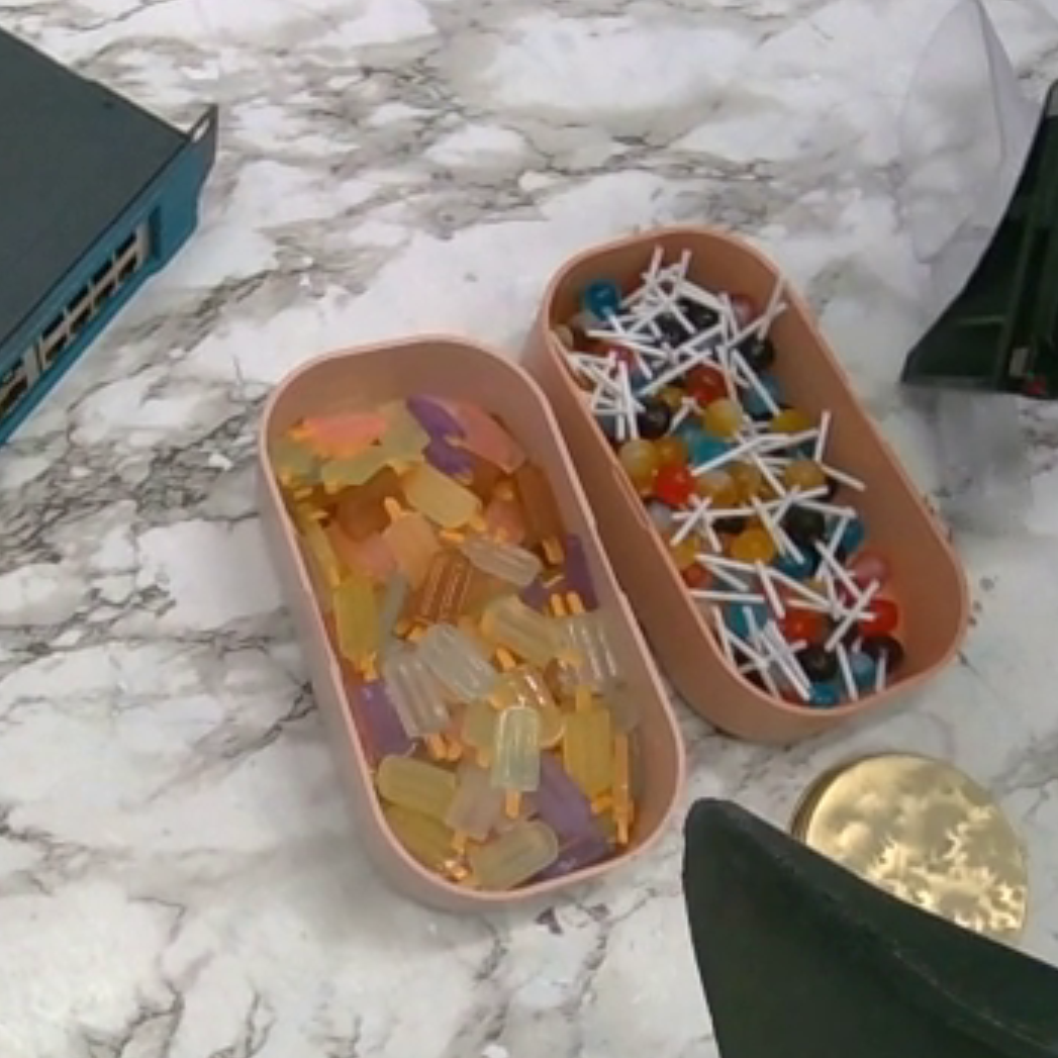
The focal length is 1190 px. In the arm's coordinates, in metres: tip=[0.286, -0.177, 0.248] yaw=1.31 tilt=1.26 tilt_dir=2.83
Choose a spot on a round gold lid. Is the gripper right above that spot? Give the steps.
Round gold lid: pixel (901, 820)
Spot straight below the gripper: (243, 1020)
Gap right in the picture ~ 0.223 m
Gap up in the picture ~ 0.068 m
Picture right, in the arm's axes = (cos(yaw), sin(yaw)) = (cos(1.31), sin(1.31)) = (0.258, 0.966)
Picture up, in the arm's axes = (-sin(yaw), cos(yaw)) = (-0.966, 0.258)
Move = gap right * picture right + gap up * picture up = 0.223 * (0.258, 0.966) + 0.068 * (-0.966, 0.258) = (-0.008, 0.233) m
Target = tip + move = (0.286, -0.177) + (-0.008, 0.233) = (0.278, 0.056) m
Distance to move = sqrt((-0.008)**2 + 0.233**2) = 0.233 m
Lined up (within 0.02 m)? 0.233 >= 0.02, so no
